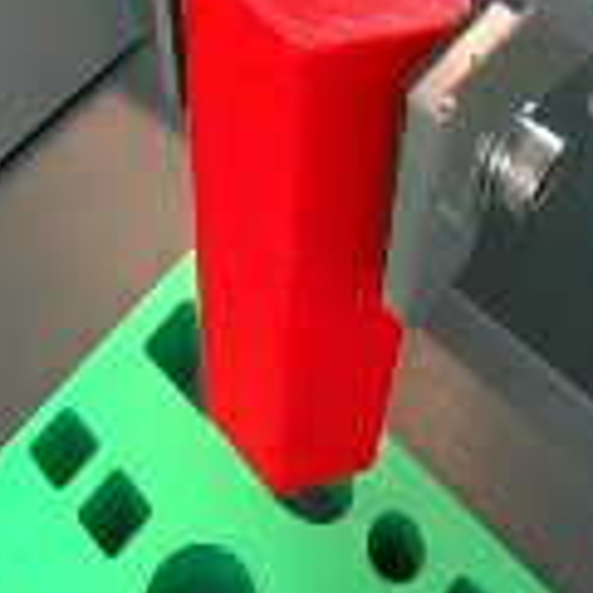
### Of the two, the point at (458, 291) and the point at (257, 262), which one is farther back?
The point at (458, 291).

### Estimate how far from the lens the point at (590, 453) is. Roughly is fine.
17 inches.

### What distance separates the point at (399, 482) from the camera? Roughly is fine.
14 inches.

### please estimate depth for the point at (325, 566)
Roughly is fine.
13 inches.

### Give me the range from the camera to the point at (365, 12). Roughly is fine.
5 inches.

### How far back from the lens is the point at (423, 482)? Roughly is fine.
14 inches.

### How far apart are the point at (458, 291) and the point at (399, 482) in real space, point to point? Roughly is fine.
5 inches.

